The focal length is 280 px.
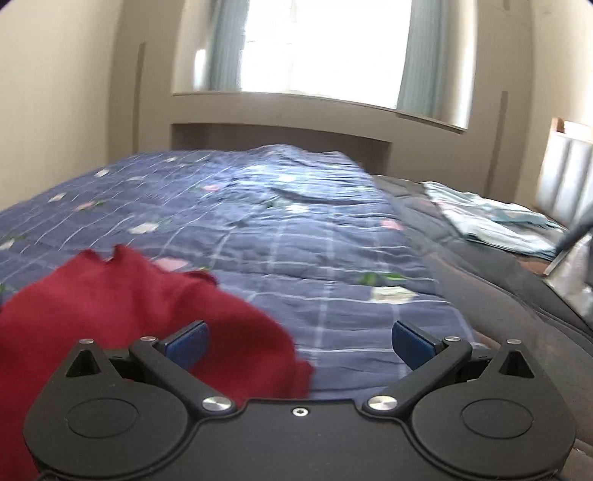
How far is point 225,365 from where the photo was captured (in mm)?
154

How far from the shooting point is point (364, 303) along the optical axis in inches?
10.37

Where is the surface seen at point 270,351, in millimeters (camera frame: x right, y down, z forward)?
(-16, 68, 165)

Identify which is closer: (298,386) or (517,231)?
(298,386)

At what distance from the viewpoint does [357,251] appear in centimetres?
36.4

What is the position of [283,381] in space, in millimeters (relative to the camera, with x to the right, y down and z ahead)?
(-8, 83, 152)

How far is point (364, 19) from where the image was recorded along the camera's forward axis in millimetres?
1667

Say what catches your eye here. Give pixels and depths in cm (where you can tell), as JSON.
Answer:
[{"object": "walls", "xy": [51, 88]}, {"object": "curtains", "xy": [417, 50], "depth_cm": 163.5}]

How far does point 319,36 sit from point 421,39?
793mm

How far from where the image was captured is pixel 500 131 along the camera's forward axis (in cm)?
141.2

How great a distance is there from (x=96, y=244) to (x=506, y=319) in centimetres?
59.4

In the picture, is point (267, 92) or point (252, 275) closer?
point (252, 275)

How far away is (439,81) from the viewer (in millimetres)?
1710

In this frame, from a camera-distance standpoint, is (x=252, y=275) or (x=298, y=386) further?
(x=252, y=275)

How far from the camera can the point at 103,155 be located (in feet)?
5.261

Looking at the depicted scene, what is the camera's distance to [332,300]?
10.43 inches

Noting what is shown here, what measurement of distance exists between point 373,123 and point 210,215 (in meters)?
1.380

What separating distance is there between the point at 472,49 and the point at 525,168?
894 millimetres
